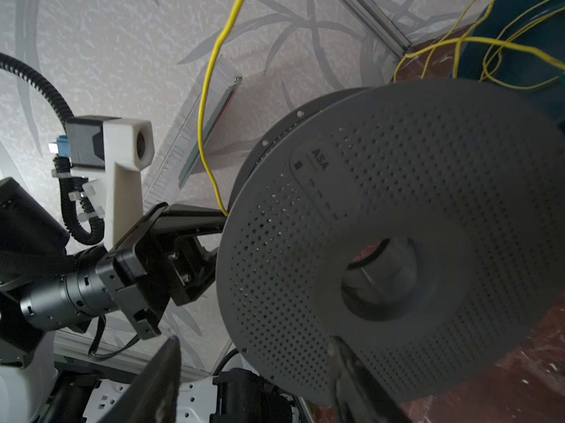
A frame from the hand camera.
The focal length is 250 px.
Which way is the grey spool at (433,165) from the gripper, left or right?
right
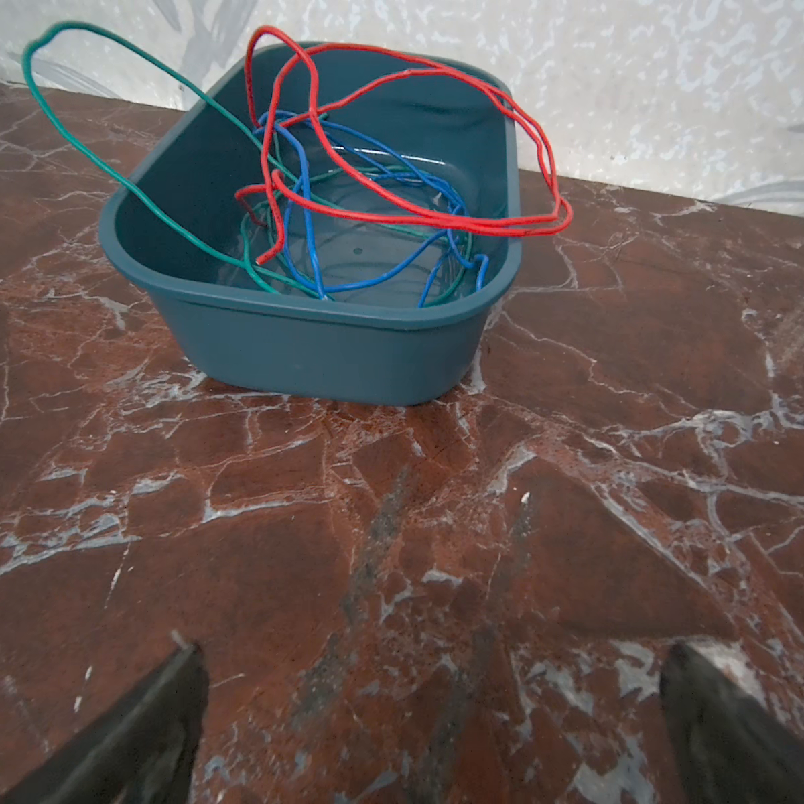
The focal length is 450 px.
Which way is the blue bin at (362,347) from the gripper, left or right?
left
